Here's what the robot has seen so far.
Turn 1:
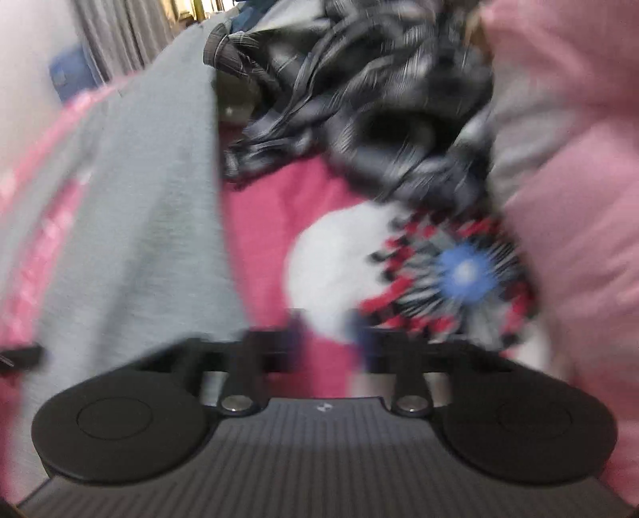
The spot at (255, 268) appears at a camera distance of 167 mm.
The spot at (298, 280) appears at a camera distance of 161 mm.
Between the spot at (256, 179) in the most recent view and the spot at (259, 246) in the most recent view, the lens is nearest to the spot at (259, 246) in the most recent view.
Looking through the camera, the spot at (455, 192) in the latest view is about 161 mm away.
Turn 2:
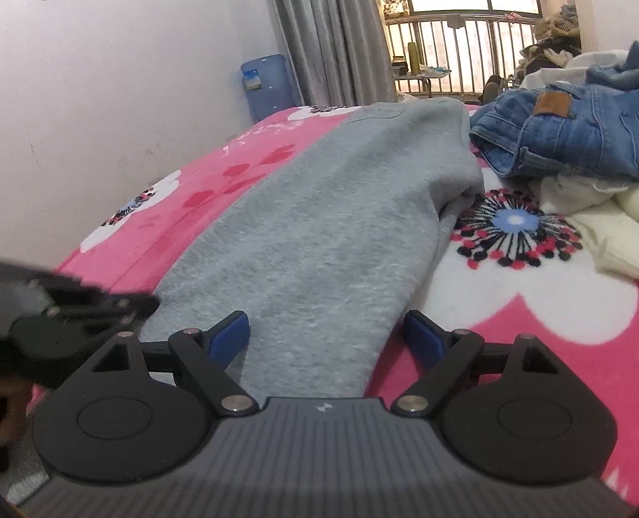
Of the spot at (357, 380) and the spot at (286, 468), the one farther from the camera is the spot at (357, 380).
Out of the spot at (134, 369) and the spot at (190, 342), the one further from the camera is the spot at (190, 342).
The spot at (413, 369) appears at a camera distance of 117 mm.
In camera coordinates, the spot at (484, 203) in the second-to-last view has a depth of 162 mm.
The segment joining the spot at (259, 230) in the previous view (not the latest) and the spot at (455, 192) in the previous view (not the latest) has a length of 123 mm.
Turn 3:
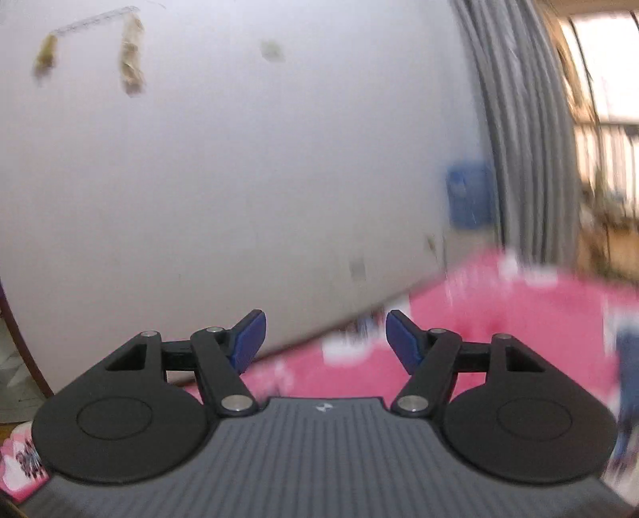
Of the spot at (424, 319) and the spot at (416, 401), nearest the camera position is the spot at (416, 401).
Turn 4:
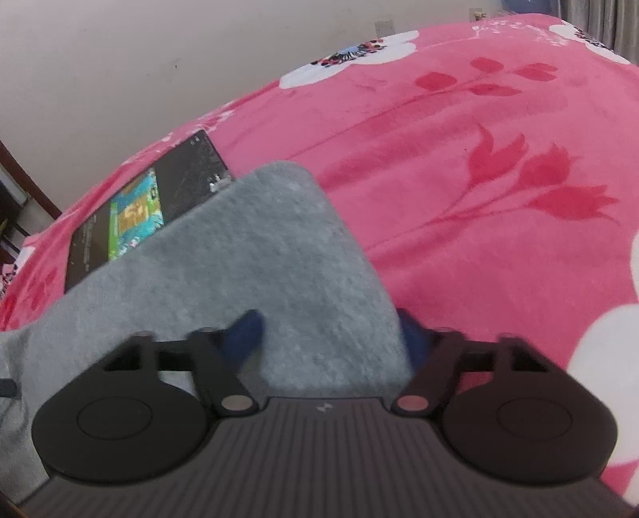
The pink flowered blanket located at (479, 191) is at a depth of 165 mm.
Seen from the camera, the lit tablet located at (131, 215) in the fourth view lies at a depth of 259 mm.
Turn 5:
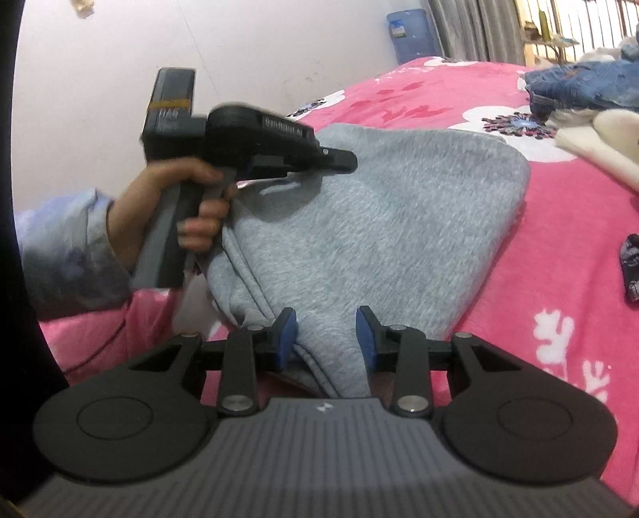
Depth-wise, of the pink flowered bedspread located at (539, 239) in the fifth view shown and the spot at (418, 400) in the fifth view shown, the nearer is the spot at (418, 400) in the fifth view shown.
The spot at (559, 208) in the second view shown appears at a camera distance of 178 mm.
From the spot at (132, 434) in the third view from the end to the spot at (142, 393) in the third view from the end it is 14 mm.
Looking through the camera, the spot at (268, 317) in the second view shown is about 139 mm away.
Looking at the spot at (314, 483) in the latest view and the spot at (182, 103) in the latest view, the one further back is the spot at (182, 103) in the latest view.
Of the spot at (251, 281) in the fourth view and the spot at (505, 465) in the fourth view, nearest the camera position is the spot at (505, 465) in the fourth view.
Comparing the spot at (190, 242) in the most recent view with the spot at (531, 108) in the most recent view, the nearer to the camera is the spot at (190, 242) in the most recent view.
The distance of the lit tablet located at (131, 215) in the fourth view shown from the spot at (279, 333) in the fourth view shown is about 237 mm.
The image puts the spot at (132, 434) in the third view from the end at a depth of 44 mm.
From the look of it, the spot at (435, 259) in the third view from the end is 1676 mm from the camera.
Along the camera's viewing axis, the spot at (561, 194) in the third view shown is 1229 mm out.
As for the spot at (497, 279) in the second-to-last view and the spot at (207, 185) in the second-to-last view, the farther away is the spot at (207, 185) in the second-to-last view.
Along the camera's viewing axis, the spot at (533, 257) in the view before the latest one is 130 mm out.
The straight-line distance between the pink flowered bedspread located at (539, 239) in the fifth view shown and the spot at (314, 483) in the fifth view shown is 226 mm.
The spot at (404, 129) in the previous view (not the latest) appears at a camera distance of 221 mm.
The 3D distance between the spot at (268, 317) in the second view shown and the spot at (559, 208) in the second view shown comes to 228 mm.
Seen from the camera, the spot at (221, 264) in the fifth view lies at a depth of 207 mm.
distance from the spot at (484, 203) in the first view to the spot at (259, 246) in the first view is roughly 141 mm
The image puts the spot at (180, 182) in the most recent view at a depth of 178 mm.
